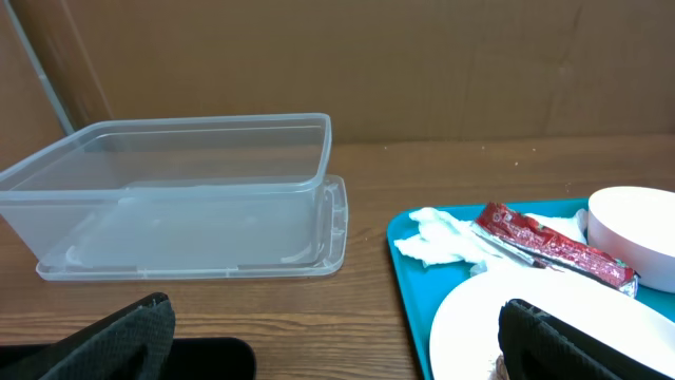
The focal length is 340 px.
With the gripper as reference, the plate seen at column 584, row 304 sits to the right.
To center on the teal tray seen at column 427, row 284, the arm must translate right.
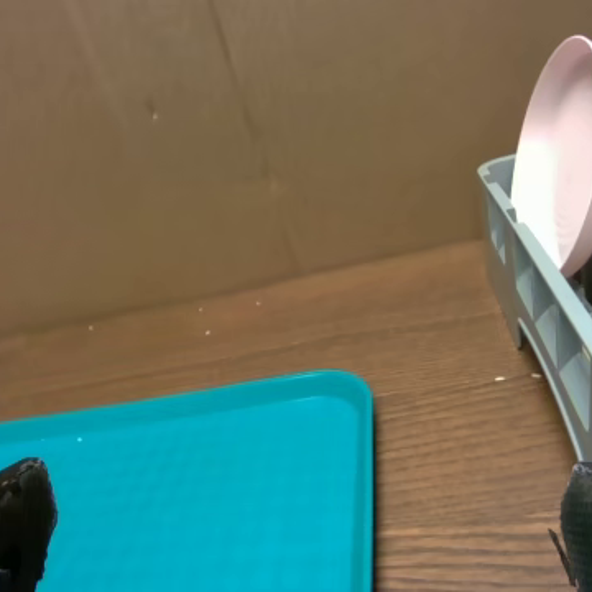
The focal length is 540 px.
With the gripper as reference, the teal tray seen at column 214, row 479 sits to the left.
